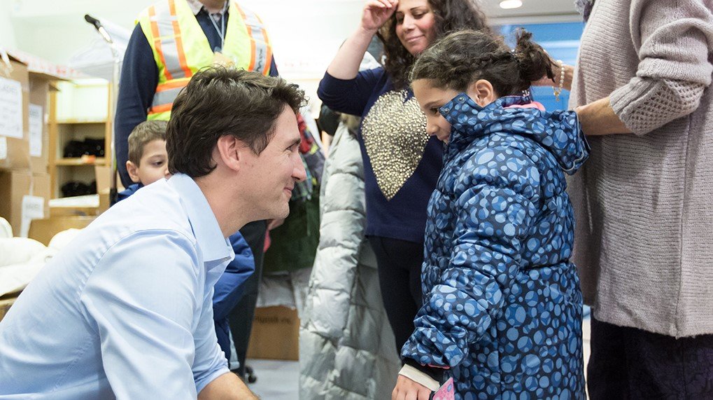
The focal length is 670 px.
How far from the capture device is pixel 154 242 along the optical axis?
0.88m

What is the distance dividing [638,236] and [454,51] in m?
0.53

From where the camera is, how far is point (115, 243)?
869 mm

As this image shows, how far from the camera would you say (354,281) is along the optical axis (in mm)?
2236

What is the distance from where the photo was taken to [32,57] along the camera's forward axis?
3791 mm

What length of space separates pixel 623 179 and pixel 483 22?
718 mm

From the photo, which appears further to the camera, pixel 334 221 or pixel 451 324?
pixel 334 221

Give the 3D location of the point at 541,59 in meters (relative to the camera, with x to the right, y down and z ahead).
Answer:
(0.41, -0.31, 1.48)

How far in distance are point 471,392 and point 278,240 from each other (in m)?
1.92

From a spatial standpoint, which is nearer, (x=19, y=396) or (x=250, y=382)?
(x=19, y=396)

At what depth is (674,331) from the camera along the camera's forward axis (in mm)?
1236

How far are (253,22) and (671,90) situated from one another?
4.17ft

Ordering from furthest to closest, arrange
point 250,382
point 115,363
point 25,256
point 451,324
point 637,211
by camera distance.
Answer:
point 250,382
point 25,256
point 637,211
point 451,324
point 115,363

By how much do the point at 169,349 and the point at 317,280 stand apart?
1455 millimetres

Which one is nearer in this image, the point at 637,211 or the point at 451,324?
the point at 451,324

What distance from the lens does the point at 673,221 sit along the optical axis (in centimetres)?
125

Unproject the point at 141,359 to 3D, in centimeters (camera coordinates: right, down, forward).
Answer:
(-26, 20, 83)

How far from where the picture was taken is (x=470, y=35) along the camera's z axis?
1.48 m

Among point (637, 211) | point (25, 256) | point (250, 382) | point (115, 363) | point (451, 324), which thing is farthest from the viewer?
point (250, 382)

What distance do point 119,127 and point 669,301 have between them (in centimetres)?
145

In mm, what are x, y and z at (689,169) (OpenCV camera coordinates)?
(616, -57, 1243)

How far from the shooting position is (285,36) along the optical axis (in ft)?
19.5

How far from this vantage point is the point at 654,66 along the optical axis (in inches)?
47.2
